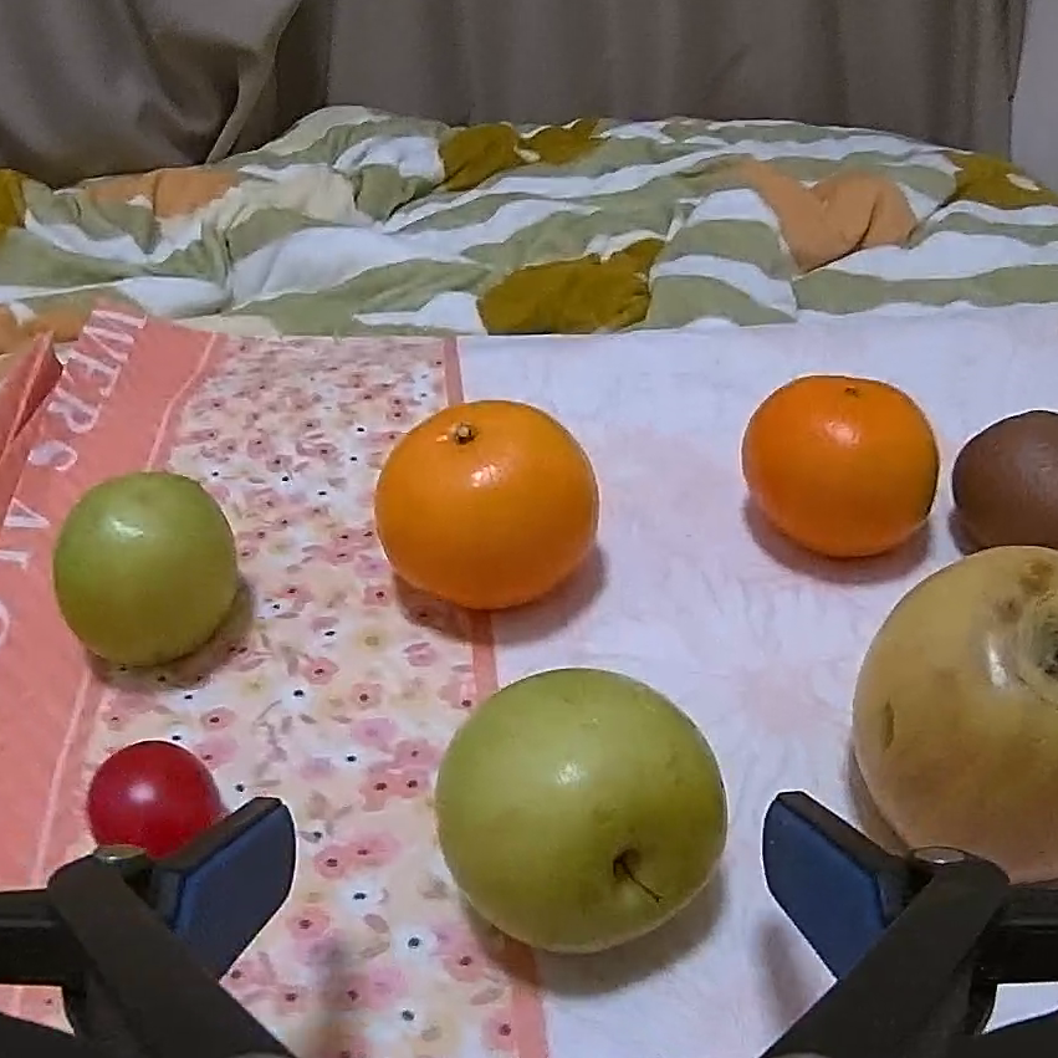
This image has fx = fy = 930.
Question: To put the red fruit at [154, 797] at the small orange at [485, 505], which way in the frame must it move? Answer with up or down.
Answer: Up.

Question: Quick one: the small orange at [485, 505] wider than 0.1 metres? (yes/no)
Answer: No.

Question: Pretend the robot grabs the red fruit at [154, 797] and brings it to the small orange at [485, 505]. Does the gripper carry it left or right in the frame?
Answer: Right.

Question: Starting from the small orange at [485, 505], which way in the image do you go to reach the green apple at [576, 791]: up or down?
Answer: Down.

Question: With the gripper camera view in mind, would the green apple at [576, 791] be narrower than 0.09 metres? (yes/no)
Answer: Yes.

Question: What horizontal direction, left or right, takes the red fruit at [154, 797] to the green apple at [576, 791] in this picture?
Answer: Right.

